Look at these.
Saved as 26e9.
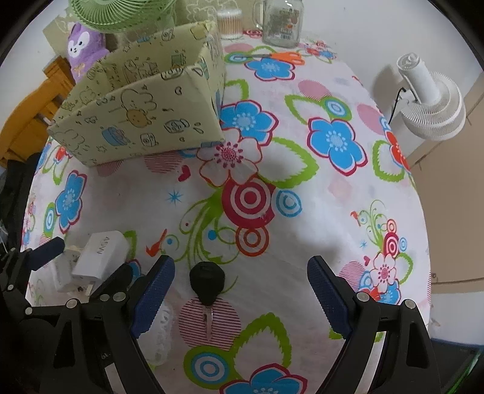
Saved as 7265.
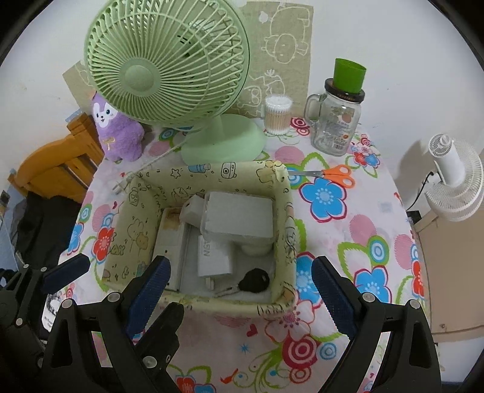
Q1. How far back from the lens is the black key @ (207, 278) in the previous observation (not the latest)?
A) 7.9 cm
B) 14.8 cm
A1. B

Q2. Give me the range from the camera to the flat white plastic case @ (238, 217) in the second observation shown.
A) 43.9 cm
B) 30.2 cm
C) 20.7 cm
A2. C

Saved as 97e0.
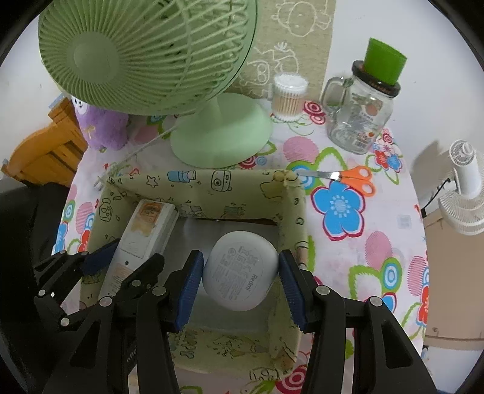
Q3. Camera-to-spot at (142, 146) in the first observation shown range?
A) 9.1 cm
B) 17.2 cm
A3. B

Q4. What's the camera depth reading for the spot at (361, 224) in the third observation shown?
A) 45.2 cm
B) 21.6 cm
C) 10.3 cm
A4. B

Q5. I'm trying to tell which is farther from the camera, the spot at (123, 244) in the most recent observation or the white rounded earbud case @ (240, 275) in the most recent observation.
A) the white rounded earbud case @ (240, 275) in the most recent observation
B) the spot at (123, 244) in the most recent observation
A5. B

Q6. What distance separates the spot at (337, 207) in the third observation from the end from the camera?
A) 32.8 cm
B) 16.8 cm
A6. B

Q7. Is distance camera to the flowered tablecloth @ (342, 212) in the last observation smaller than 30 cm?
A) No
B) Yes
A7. B

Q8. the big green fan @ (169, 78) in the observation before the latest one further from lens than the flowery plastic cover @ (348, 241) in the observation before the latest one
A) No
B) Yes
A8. A

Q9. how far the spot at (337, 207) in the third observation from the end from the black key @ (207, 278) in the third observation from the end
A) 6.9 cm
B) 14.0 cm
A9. B

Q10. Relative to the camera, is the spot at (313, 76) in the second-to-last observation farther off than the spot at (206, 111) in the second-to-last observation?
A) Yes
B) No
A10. A

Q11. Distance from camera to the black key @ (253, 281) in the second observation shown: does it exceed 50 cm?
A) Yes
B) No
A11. B

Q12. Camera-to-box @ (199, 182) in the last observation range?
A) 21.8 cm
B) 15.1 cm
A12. B

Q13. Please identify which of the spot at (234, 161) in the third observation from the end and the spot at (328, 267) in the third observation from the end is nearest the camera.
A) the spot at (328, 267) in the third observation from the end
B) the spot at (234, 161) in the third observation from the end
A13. A

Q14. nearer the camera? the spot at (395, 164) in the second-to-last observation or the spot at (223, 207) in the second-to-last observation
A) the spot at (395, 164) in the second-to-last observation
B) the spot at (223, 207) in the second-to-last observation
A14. B

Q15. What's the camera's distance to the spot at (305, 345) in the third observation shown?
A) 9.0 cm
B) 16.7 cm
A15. B

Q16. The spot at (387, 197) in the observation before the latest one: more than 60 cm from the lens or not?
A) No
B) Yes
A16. A

